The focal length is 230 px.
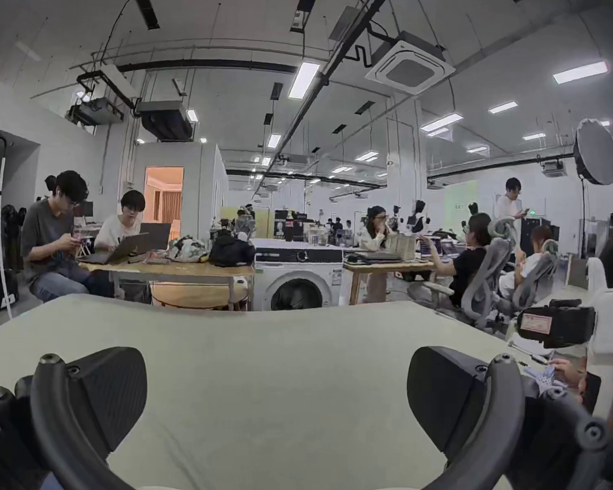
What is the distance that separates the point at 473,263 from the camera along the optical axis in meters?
1.26

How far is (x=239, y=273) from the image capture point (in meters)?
1.17

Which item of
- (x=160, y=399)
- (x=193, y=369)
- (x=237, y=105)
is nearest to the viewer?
(x=160, y=399)

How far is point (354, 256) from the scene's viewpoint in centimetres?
169.1

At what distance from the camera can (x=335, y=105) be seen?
7.13 metres

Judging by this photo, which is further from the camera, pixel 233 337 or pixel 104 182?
pixel 104 182

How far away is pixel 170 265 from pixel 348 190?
28.163ft

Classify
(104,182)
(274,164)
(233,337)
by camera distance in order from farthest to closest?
(274,164), (104,182), (233,337)

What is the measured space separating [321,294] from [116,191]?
18.840 feet

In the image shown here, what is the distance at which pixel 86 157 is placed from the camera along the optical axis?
3.52 metres

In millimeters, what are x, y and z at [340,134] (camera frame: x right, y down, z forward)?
(1523, -4650, 9122)

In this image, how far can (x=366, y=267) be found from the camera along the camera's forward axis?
1.58 m

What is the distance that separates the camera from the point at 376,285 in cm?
229.7

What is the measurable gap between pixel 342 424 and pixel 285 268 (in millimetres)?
1074

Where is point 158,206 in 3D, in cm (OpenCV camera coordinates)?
(-397.6, -102.6, 537.2)

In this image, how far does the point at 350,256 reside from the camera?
1701 mm

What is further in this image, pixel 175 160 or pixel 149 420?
pixel 175 160

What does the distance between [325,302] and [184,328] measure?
38.76 inches

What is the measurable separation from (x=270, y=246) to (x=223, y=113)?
7899 mm

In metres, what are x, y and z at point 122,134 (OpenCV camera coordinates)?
(-4.580, -2.816, 4.189)

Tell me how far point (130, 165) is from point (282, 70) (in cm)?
460.1

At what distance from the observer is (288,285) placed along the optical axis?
1.51 m
